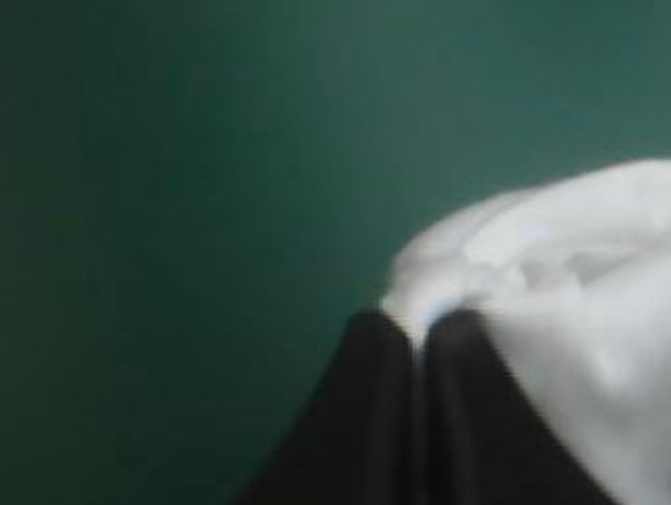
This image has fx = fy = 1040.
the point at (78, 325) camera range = 43 centimeters
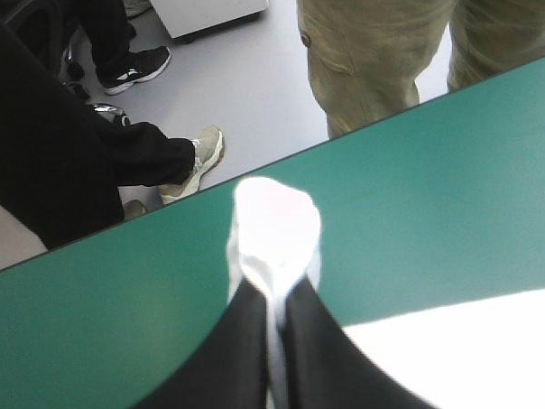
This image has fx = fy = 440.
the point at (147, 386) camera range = 28 centimeters
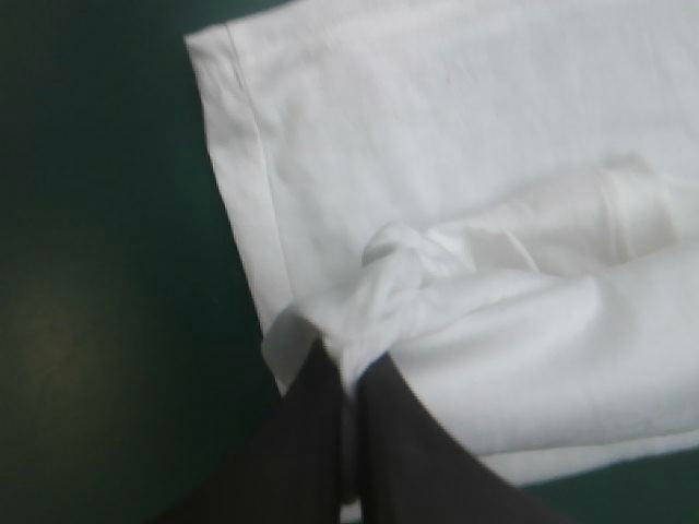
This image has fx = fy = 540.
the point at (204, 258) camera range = 22 centimeters
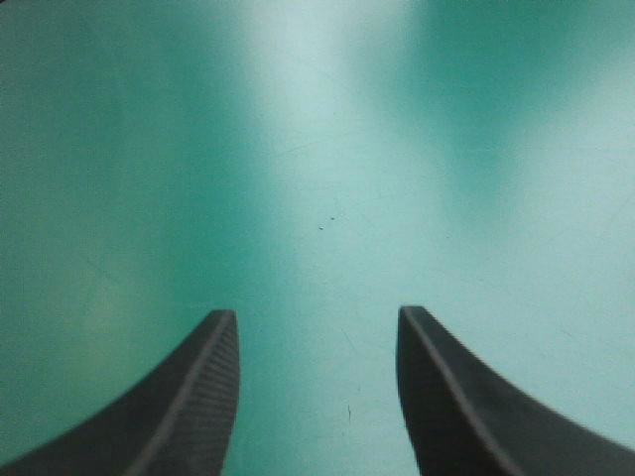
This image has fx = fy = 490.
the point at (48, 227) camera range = 37 centimeters
